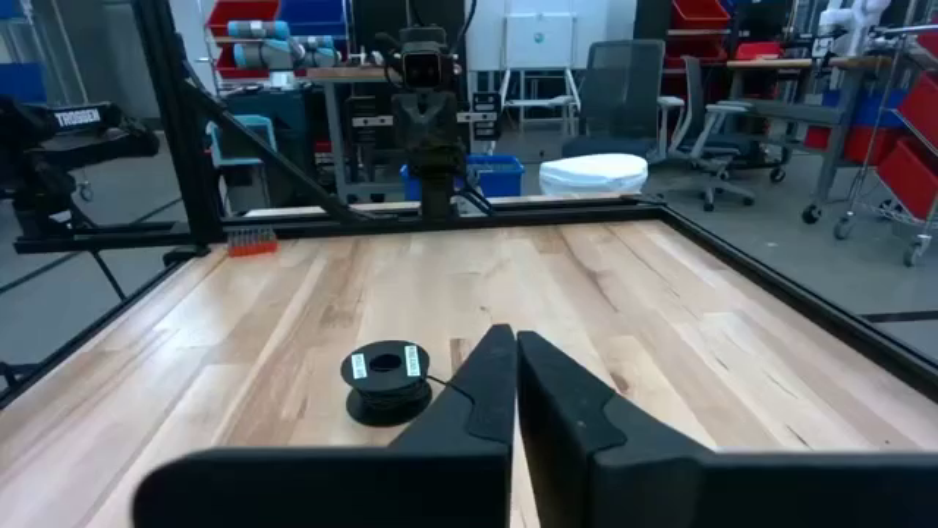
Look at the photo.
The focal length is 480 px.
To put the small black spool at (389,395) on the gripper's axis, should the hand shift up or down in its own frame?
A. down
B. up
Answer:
A
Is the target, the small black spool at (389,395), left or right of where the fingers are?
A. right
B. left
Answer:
B
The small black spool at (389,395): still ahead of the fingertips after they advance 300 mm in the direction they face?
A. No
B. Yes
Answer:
A
